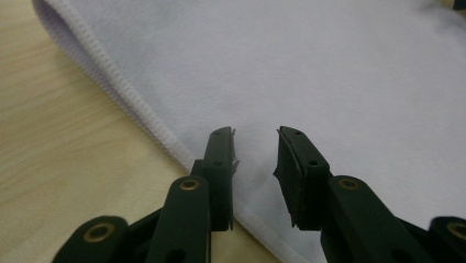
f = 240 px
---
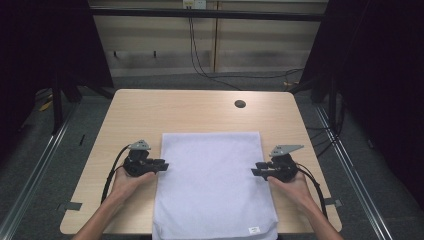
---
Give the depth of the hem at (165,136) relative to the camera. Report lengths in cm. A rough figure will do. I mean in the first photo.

10 centimetres

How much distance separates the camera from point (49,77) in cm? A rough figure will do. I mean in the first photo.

12 centimetres

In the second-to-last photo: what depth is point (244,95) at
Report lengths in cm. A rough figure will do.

14 centimetres

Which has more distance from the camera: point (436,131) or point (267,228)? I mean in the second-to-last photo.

point (436,131)

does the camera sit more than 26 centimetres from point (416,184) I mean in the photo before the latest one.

no

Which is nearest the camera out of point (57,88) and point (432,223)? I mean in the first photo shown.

point (432,223)

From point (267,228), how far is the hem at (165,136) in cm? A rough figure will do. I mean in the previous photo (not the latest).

5 centimetres

